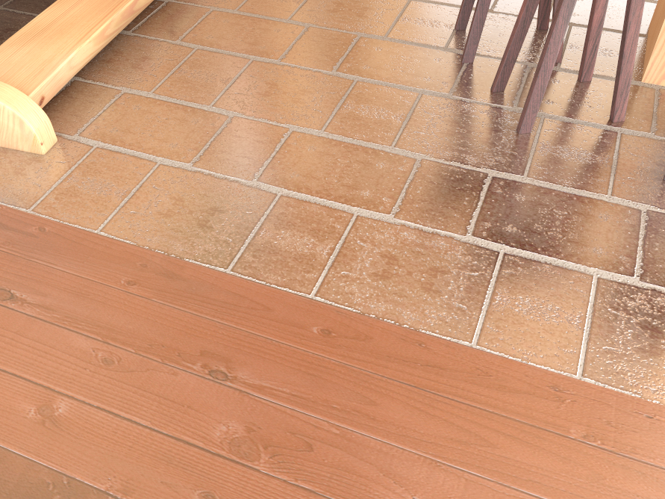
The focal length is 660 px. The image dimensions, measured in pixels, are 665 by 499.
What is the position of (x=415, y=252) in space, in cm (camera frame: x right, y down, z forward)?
(28, 1, 223)

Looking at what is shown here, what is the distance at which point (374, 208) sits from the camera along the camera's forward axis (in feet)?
7.80

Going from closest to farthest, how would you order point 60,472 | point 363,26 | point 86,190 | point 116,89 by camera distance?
point 60,472
point 86,190
point 116,89
point 363,26

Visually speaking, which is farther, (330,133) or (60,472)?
(330,133)

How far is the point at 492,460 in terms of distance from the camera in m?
1.71

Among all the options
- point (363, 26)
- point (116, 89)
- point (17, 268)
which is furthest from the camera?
point (363, 26)

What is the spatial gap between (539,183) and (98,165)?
1.69 meters

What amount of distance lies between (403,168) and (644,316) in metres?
0.99

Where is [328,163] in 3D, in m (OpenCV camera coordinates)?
(-0.01, -0.33, 2.56)

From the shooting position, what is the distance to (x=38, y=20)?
2.99 m

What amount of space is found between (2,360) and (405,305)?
4.01ft

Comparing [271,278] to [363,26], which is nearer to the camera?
[271,278]

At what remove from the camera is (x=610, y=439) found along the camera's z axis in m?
1.75

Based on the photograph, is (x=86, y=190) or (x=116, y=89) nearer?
(x=86, y=190)

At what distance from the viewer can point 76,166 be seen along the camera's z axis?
256 cm

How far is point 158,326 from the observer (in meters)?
2.02

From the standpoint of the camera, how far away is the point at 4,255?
2237mm

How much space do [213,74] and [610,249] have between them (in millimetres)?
1851

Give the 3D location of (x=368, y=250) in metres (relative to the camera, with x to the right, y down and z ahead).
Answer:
(0.12, 0.00, 2.23)

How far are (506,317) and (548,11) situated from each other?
183cm

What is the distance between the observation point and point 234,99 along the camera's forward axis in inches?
113

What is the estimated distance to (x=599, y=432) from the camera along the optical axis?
5.79ft

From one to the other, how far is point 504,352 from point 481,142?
101 centimetres
